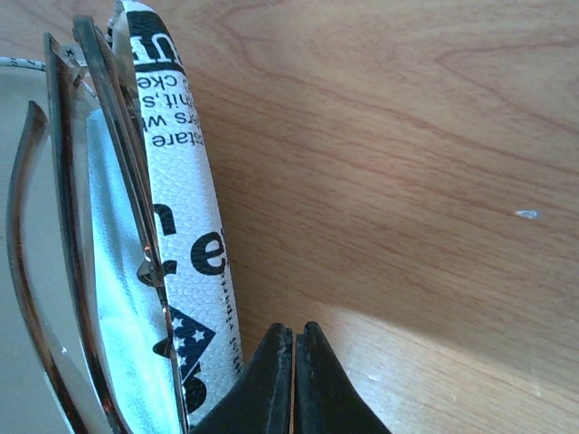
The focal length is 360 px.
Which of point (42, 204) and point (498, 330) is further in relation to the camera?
point (42, 204)

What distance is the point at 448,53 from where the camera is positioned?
0.089m

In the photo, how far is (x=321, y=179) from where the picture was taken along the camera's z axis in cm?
10.6

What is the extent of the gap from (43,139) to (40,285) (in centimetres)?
5.3

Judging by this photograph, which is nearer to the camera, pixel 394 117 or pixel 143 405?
pixel 394 117

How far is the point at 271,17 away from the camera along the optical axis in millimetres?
105

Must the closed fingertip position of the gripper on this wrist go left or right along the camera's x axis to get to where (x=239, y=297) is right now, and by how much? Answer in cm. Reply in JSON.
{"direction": "left", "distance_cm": 1.9}

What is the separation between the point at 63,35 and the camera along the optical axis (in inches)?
5.38

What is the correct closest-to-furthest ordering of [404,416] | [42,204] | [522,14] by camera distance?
[522,14] < [404,416] < [42,204]

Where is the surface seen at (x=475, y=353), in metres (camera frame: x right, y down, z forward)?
(0.051, 0.038, 0.096)

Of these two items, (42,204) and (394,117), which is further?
(42,204)

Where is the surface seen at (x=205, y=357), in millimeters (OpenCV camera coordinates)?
(-19, 32, 79)

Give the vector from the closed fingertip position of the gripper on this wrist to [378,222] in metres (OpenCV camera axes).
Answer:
(0.024, -0.030, 0.006)

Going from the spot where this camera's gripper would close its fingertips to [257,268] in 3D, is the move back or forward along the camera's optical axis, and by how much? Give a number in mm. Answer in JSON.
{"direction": "forward", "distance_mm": 23}

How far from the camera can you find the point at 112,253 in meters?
0.116

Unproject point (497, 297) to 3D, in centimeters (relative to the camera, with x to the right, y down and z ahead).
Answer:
(5.5, 2.2, 9.2)

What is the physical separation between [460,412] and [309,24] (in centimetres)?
11.9

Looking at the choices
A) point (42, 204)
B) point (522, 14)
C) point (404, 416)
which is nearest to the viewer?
point (522, 14)

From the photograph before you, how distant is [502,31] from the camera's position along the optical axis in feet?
0.276

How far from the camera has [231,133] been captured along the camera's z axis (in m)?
0.115

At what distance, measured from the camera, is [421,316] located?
0.100 m

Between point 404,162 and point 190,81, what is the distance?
0.245ft

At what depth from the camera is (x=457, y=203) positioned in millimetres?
93

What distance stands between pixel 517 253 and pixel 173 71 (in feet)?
0.307

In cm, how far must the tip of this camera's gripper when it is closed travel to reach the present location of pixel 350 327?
2.2

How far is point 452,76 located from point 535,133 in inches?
0.95
